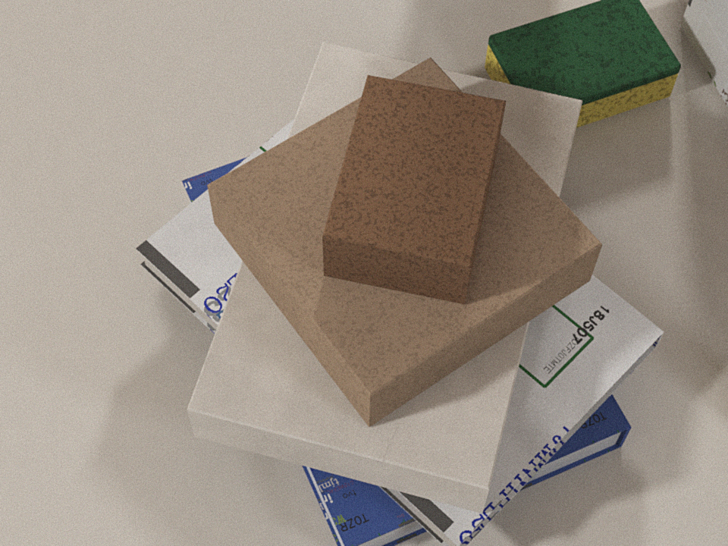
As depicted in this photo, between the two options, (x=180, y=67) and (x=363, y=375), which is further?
(x=180, y=67)

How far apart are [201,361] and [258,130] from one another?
13.5 centimetres

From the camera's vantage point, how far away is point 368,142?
501 mm

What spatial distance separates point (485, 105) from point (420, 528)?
189 mm

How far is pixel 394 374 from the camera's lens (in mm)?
489

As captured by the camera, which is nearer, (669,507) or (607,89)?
(669,507)

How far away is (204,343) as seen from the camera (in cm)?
61.1

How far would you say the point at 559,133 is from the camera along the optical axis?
22.96 inches

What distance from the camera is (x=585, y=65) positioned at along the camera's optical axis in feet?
2.159

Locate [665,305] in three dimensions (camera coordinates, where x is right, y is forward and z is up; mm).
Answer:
(146, 623, -16)

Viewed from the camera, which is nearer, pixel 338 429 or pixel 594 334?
pixel 338 429

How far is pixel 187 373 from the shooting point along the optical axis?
60.3 centimetres

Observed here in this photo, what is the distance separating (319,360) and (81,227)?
179 mm

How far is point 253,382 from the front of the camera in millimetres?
523

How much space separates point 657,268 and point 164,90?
0.273m

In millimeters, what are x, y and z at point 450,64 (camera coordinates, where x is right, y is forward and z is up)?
(47, 691, 112)

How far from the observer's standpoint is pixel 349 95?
592 millimetres
